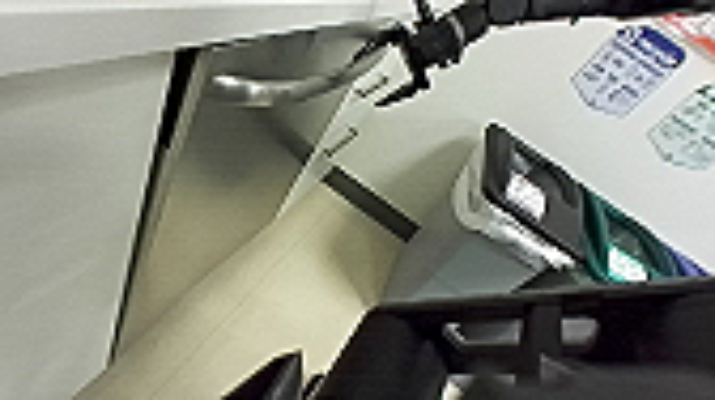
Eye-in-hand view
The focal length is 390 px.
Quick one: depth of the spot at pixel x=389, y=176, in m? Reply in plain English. Maybe 1.64 metres.
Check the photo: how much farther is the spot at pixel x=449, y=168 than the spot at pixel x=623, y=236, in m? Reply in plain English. 0.32 metres farther.
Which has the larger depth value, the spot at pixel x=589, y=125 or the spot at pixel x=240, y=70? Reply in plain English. The spot at pixel x=589, y=125 is deeper.
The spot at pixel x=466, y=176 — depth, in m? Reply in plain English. About 1.15 metres from the camera.
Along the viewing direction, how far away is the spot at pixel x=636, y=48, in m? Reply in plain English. Estimated at 1.15 metres.
